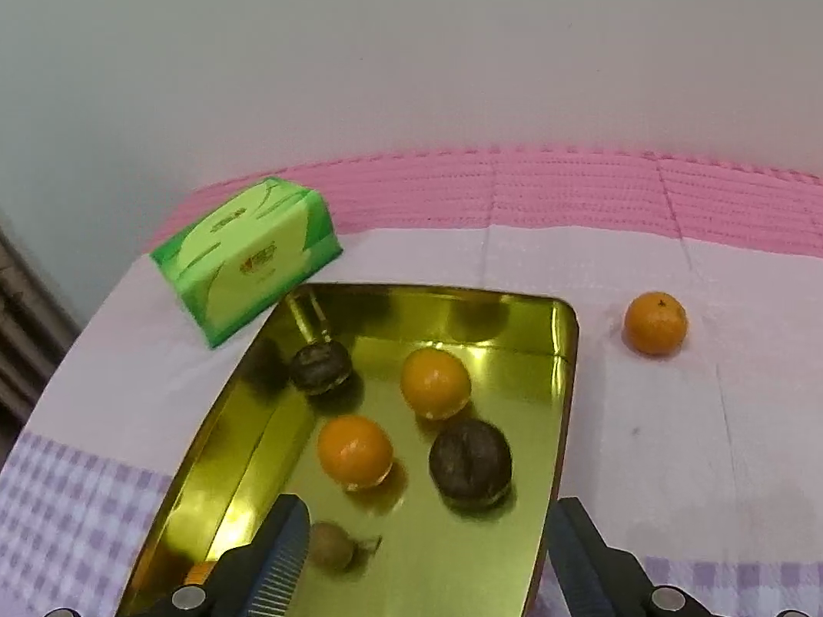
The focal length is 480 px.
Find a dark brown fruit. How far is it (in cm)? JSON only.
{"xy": [469, 458], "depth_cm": 21.2}
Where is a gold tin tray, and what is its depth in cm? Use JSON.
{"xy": [434, 611], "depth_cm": 19.9}
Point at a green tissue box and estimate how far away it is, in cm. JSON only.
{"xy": [263, 240], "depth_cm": 32.1}
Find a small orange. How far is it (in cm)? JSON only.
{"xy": [656, 323], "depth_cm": 24.4}
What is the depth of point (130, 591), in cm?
17.7
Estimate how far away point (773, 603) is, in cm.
16.0
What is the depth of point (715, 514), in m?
0.20
